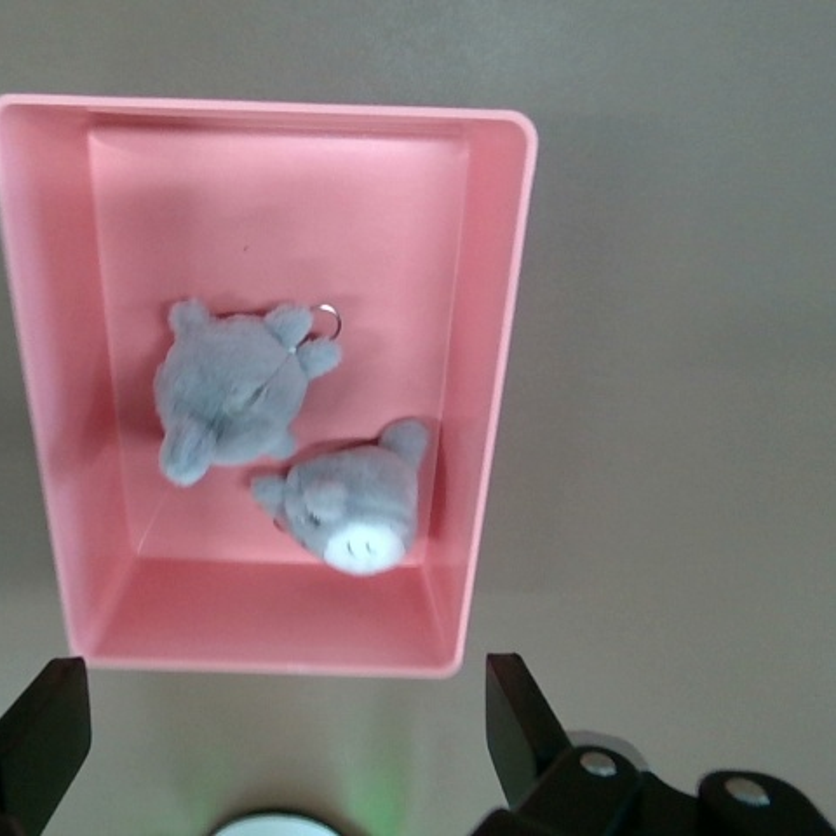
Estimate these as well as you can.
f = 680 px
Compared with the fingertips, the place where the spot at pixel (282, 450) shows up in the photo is higher.
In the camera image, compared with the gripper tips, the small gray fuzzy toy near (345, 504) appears higher.
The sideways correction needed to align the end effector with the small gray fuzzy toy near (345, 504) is 0.9 inches to the right.
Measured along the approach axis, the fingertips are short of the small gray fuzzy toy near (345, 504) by 9.3 inches.
